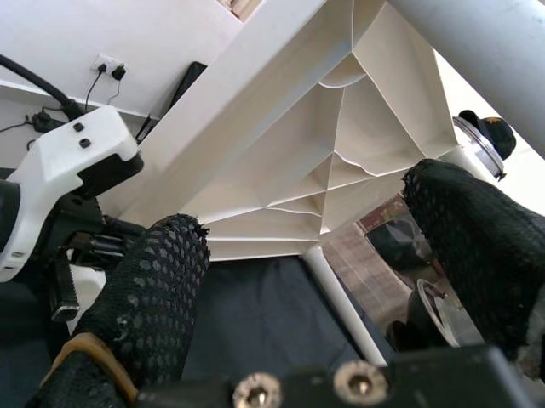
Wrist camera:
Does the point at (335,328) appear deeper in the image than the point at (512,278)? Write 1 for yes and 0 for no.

1

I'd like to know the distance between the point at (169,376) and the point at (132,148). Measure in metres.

0.140 metres

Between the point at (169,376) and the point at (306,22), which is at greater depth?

the point at (306,22)

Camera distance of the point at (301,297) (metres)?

0.578 metres

